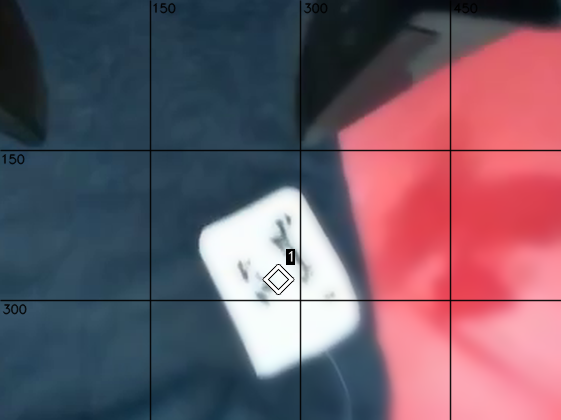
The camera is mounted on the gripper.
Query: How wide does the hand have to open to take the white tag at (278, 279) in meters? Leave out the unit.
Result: 0.04
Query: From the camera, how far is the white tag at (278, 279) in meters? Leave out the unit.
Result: 0.15
